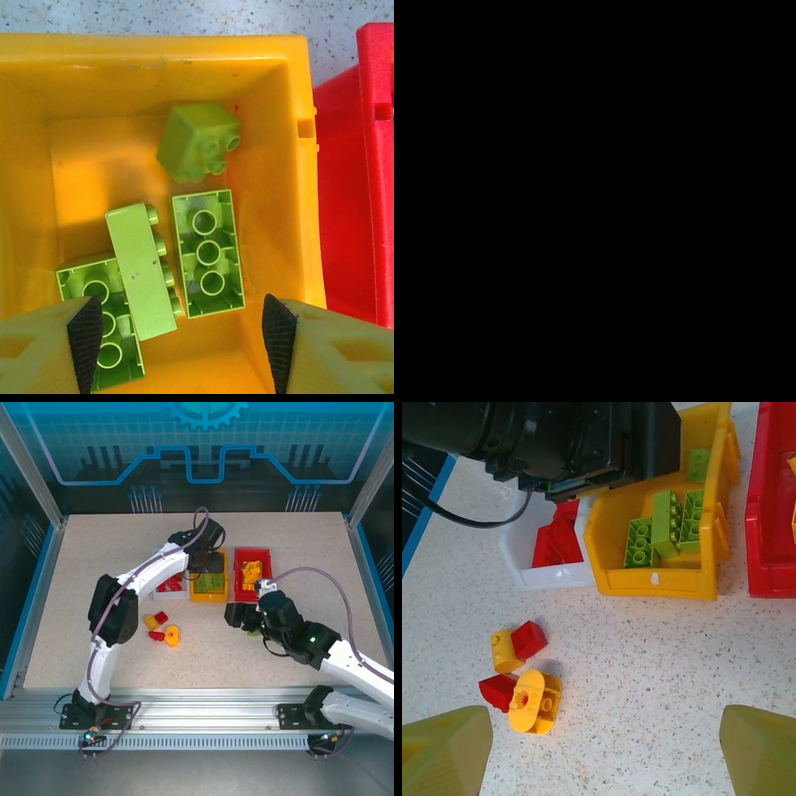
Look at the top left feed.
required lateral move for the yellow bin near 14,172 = left
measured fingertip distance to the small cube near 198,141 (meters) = 0.078
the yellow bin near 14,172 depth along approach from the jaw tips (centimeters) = 3.6
